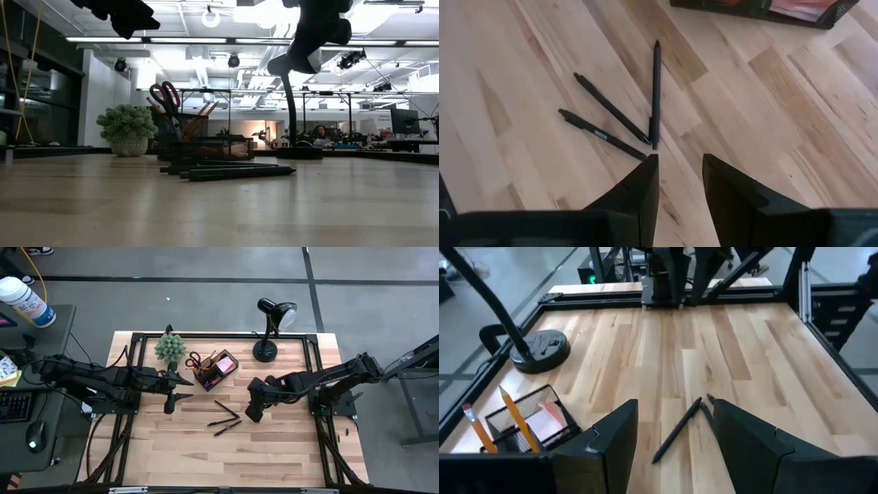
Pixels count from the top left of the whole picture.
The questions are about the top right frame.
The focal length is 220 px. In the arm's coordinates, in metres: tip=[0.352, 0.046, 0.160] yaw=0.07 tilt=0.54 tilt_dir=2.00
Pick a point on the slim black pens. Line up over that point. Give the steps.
Slim black pens: at (601, 134)
Where the gripper would land: (699, 157)
Offset right in the image ≈ -0.122 m
Offset up in the image ≈ 0.028 m
Image right, in the arm's axes = (cos(yaw), sin(yaw)) = (cos(0.07), sin(0.07)) = (0.998, 0.070)
Image up, in the arm's axes = (-sin(yaw), cos(yaw)) = (-0.070, 0.998)
Move = offset right × image right + offset up × image up = -0.122 × (0.998, 0.070) + 0.028 × (-0.070, 0.998) = (-0.124, 0.019) m
Target = tip + move = (0.352, 0.046) + (-0.124, 0.019) = (0.228, 0.065) m
Length of the move = √((-0.124)² + 0.019²) = 0.125 m
Lined up to begin with (within 0.02 m)? 0.125 ≥ 0.02, so no
